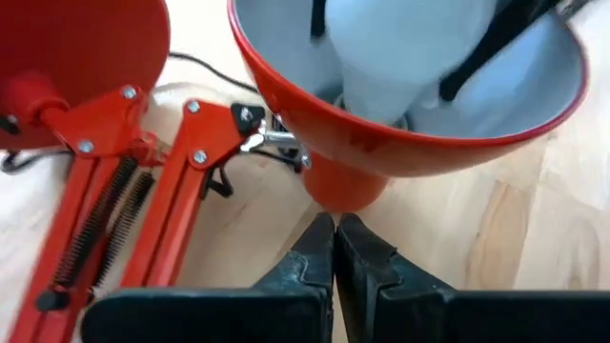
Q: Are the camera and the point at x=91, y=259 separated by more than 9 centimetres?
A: Yep.
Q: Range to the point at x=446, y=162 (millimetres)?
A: About 99 millimetres.
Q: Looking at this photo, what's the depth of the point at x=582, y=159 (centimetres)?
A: About 24.8 centimetres.
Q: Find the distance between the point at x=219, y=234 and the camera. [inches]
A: About 8.1 inches.
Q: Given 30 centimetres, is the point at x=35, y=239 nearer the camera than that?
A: Yep.
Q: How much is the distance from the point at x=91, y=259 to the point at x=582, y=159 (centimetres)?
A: About 34.4 centimetres.
